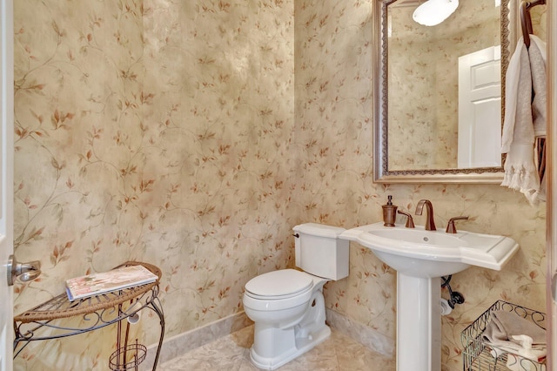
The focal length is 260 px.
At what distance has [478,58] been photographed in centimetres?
128

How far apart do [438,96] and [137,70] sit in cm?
165

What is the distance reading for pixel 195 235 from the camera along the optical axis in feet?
5.59

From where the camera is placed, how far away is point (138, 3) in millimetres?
1469

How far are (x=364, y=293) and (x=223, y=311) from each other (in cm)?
98

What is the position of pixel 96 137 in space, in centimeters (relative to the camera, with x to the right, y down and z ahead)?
(-88, -23, 127)

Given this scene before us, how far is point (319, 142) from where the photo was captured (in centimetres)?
204

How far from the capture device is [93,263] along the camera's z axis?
4.16ft

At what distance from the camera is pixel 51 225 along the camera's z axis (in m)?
1.12

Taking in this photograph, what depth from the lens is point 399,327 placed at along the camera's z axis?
4.10 feet

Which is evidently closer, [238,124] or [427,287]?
[427,287]

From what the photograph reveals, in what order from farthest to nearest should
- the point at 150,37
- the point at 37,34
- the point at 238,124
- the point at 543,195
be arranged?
the point at 238,124
the point at 150,37
the point at 37,34
the point at 543,195

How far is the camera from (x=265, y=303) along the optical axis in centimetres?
146

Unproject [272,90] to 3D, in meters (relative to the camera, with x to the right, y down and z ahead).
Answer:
(-0.04, -0.76, 2.10)

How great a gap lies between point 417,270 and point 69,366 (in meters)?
1.56

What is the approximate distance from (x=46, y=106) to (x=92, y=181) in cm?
36

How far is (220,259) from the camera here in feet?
5.98

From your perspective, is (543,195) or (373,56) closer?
(543,195)

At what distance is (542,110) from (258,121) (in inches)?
61.0

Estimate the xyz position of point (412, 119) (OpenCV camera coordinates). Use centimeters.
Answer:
(77, -38, 153)

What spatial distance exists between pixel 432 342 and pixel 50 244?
5.60 feet

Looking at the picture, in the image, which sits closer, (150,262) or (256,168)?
(150,262)

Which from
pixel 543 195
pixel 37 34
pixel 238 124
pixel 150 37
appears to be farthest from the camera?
pixel 238 124
